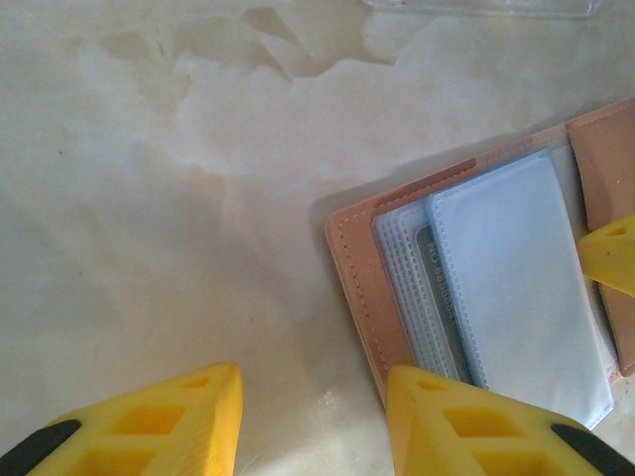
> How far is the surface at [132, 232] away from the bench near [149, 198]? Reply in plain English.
Measured point to point, the surface at [132, 232] and the bench near [149, 198] are 0.4 in apart.
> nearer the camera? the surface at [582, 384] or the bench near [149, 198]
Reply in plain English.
The surface at [582, 384] and the bench near [149, 198] differ in depth, and the closer of them is the bench near [149, 198].
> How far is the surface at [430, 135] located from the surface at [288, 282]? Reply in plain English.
The real-world distance between the surface at [430, 135] and the surface at [288, 282] is approximately 2.6 in.
